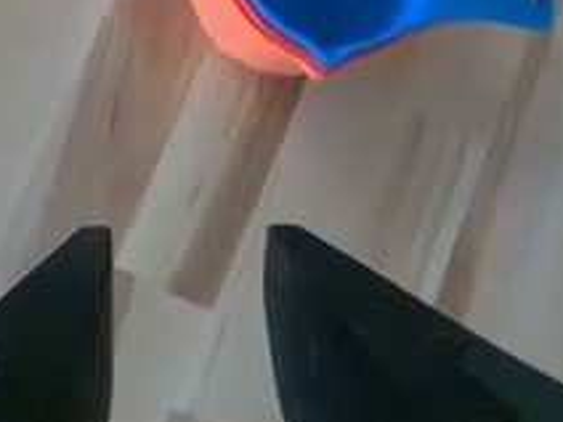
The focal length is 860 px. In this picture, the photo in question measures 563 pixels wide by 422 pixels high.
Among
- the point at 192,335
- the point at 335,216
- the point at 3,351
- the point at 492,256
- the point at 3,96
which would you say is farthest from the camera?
the point at 492,256

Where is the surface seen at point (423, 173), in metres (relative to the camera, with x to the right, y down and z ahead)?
(0.059, -0.017, 0.385)

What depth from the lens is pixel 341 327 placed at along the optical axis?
0.08 meters

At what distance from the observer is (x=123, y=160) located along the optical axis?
1.101 feet

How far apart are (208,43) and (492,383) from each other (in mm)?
293

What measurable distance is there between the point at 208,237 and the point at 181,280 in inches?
0.79

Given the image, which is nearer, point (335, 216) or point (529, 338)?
point (335, 216)

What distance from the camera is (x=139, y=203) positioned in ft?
1.11

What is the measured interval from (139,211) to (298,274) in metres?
0.25

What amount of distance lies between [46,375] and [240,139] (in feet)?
0.95

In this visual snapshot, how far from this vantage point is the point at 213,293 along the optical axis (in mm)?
349

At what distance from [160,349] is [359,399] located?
0.27 m

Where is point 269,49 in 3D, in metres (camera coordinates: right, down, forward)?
(-0.005, -0.059, 0.313)

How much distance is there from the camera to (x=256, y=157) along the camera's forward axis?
357mm

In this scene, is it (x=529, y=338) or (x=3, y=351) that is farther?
(x=529, y=338)

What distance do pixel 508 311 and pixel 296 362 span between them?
1.038 ft

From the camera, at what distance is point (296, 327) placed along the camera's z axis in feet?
0.32

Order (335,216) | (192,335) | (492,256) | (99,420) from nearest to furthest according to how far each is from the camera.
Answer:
(99,420)
(192,335)
(335,216)
(492,256)

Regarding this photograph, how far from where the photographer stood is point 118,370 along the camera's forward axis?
0.33 m

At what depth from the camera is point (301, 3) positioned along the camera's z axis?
340 mm

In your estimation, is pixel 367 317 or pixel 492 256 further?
pixel 492 256

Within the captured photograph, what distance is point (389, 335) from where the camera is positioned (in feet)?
0.26

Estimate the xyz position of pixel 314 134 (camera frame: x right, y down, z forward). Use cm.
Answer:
(1.3, -3.2, 36.7)
